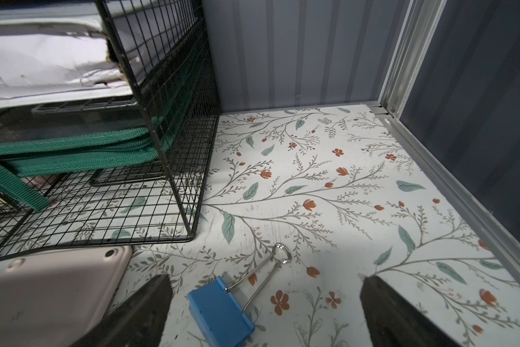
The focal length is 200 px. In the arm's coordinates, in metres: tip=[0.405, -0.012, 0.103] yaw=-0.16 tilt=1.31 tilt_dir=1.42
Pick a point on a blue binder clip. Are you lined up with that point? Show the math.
Blue binder clip: pixel (218, 313)
Where the gripper would land if it went straight down: (273, 339)
Offset right in the image ≈ -0.043 m
Offset up in the image ≈ 0.012 m
Image right, in the arm's axes = (cos(yaw), sin(yaw)) = (cos(-0.16), sin(-0.16)) = (0.987, -0.159)
Image up, in the arm's axes = (-sin(yaw), cos(yaw)) = (0.159, 0.987)
Move = offset right × image right + offset up × image up = -0.043 × (0.987, -0.159) + 0.012 × (0.159, 0.987) = (-0.041, 0.019) m
Goal = tip + move = (0.405, -0.012) + (-0.041, 0.019) = (0.364, 0.007) m
Distance to move = √((-0.041)² + 0.019²) = 0.045 m
Lined up (within 0.02 m)? 0.045 ≥ 0.02, so no
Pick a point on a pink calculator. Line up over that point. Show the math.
Pink calculator: pixel (48, 294)
Where the gripper would land if it went straight down: (273, 339)
Offset right in the image ≈ -0.195 m
Offset up in the image ≈ 0.027 m
Image right, in the arm's axes = (cos(yaw), sin(yaw)) = (cos(-0.16), sin(-0.16)) = (0.987, -0.159)
Image up, in the arm's axes = (-sin(yaw), cos(yaw)) = (0.159, 0.987)
Move = offset right × image right + offset up × image up = -0.195 × (0.987, -0.159) + 0.027 × (0.159, 0.987) = (-0.188, 0.058) m
Goal = tip + move = (0.405, -0.012) + (-0.188, 0.058) = (0.217, 0.046) m
Distance to move = √((-0.188)² + 0.058²) = 0.197 m
Already lined up (within 0.02 m)? 0.197 ≥ 0.02, so no
